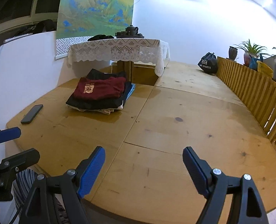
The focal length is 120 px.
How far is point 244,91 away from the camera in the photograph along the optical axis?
0.642 metres

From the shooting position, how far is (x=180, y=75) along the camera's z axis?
1.034 meters

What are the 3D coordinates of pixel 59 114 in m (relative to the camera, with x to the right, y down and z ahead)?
(-0.358, 0.006, 0.457)

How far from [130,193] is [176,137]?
22.7 centimetres

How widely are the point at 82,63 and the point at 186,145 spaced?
1.069 metres

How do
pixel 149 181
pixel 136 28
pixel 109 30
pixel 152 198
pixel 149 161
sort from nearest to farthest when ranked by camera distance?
pixel 152 198 → pixel 149 181 → pixel 149 161 → pixel 136 28 → pixel 109 30

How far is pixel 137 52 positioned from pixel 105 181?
26.50 inches

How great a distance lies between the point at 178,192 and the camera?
21.3 centimetres

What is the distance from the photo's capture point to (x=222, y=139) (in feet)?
1.137

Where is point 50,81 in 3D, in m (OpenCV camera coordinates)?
(-0.644, -0.225, 0.680)

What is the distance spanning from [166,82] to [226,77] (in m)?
0.785

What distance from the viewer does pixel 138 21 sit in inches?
63.65

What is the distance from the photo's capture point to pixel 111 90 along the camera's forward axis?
0.468m

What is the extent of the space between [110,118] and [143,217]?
34.9 cm

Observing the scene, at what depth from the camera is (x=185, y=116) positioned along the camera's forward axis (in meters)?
0.464

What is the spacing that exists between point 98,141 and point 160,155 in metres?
0.189

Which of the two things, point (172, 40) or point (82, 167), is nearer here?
point (82, 167)

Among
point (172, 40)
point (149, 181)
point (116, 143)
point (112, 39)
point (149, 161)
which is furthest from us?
point (172, 40)

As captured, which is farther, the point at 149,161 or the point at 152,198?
the point at 149,161

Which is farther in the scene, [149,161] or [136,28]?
[136,28]

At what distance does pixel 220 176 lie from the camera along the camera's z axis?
6.0 cm

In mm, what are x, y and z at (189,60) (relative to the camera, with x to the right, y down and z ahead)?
(835, -860, 1726)

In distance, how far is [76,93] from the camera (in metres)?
0.465
